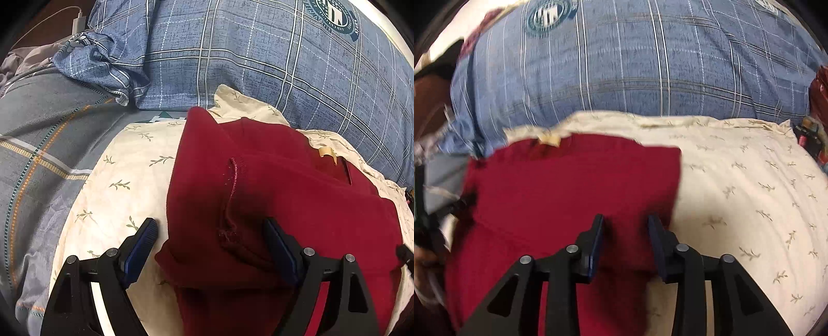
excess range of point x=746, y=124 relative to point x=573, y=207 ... 10.7 centimeters.
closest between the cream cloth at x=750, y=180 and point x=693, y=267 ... Point x=693, y=267.
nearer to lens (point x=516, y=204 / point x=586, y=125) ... Point x=516, y=204.
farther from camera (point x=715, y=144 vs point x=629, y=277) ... Point x=715, y=144.
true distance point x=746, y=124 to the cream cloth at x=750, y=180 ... 18.8 centimeters.
